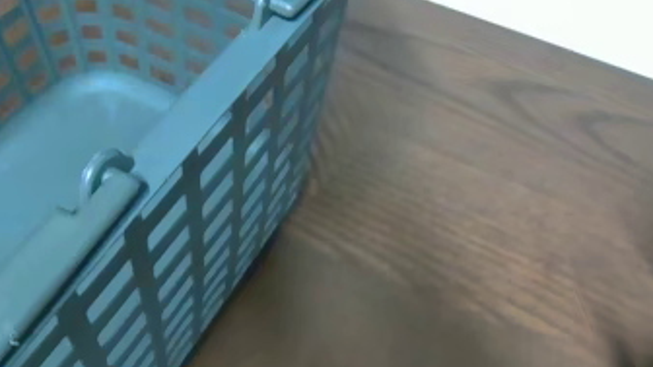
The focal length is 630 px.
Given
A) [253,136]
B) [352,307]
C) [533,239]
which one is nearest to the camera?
[253,136]

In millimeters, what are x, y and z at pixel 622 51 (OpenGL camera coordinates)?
(306, 135, -666)

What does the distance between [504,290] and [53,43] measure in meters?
0.407

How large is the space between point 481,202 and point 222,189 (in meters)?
0.315

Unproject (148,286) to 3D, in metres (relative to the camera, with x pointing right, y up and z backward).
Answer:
(-0.073, -0.042, -0.255)

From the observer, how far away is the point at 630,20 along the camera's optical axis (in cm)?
64.1

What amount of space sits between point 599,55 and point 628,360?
0.349 metres

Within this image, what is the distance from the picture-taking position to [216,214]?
301mm

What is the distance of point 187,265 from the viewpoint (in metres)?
0.296

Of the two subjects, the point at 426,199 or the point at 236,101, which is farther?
the point at 426,199

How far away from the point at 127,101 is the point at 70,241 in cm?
40.1

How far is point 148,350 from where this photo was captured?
303 millimetres

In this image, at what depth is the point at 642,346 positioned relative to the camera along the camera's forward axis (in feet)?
1.544

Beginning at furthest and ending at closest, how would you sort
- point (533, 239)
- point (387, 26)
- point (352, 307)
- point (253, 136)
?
point (387, 26) → point (533, 239) → point (352, 307) → point (253, 136)

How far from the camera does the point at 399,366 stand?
0.445 m

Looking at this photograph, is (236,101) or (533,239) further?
(533,239)

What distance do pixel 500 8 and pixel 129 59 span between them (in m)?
0.394

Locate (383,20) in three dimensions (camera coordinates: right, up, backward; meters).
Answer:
(0.061, 0.171, -0.690)

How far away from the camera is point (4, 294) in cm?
15.0

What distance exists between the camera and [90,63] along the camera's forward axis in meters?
0.540

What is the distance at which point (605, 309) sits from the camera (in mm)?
488

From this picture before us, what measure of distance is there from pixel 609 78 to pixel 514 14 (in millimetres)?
120

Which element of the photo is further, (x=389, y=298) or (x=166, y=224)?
(x=389, y=298)
